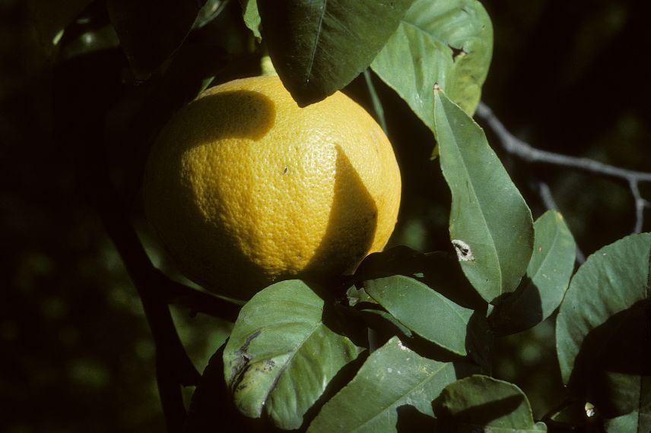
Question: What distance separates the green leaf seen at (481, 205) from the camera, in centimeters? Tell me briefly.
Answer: Close to 35.5 cm.

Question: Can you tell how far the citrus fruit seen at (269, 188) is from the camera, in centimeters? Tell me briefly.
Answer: 36.2 cm.

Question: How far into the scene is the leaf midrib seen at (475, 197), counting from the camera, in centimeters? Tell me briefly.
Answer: Its depth is about 35.4 cm.

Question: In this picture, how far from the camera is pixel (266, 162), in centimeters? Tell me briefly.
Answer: Estimated at 36.3 cm.

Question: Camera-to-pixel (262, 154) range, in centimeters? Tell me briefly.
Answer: That's 36.4 cm.

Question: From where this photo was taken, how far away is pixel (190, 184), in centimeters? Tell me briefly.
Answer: Roughly 37.1 cm.

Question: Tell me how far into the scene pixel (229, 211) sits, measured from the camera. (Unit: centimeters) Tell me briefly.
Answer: It's 36.5 cm away.

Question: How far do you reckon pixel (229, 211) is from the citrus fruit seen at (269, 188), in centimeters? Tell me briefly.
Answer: Roughly 1.8 cm in a straight line.

